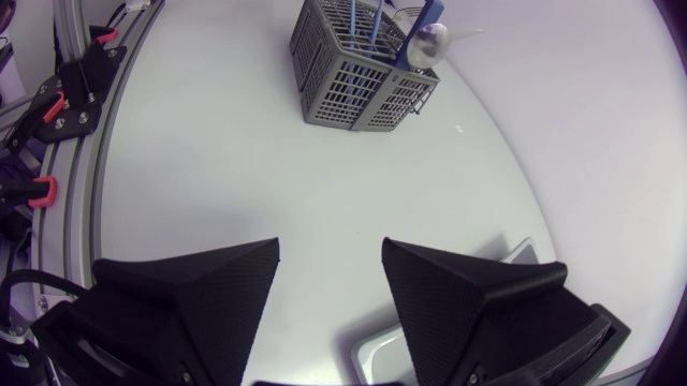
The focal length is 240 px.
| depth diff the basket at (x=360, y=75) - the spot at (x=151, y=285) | 21 centimetres. |
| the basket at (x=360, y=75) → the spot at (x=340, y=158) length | 11 centimetres. |
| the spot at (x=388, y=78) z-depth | 25 centimetres. |
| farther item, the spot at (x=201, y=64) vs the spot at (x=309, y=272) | The spot at (x=201, y=64). |
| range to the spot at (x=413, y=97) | 29 centimetres. |
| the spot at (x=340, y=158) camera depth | 30 centimetres. |
